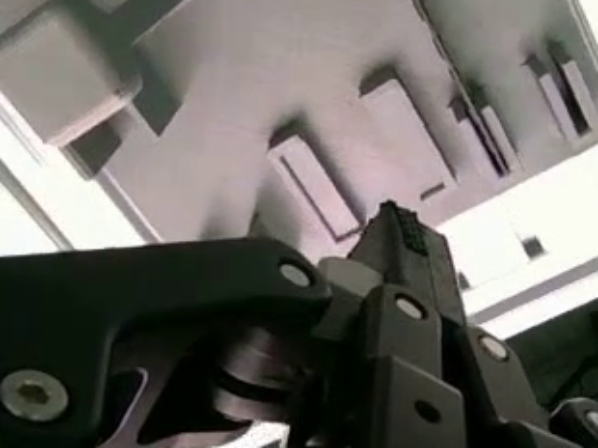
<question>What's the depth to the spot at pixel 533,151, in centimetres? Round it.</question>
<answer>34 cm</answer>
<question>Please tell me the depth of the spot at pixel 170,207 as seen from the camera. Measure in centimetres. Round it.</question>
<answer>36 cm</answer>
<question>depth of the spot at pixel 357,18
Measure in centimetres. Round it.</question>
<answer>32 cm</answer>
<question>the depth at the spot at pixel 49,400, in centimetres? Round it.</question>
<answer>7 cm</answer>
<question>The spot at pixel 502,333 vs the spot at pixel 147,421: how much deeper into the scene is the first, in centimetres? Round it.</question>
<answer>28 cm</answer>
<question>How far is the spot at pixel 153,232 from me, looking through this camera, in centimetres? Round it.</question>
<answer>38 cm</answer>
